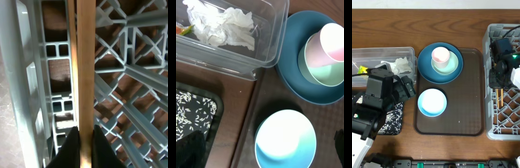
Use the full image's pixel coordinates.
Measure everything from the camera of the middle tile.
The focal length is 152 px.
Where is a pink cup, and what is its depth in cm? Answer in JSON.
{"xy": [335, 42], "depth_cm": 29.8}
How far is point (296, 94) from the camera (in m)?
0.290
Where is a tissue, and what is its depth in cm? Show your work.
Pixel: (223, 25)
Edge pixels: (189, 19), (252, 32)
Size in the image = sqrt((252 - 189)^2 + (32 - 19)^2) = 64 px
Physical size ≈ 11.0 cm
Depth = focal length * physical size / size in the image = 152 * 11.0 / 64 = 26.1 cm
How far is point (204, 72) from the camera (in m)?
0.276
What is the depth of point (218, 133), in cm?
27.0
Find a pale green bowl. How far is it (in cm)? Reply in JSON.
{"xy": [329, 72], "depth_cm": 35.2}
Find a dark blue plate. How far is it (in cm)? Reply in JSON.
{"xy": [293, 55], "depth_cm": 34.2}
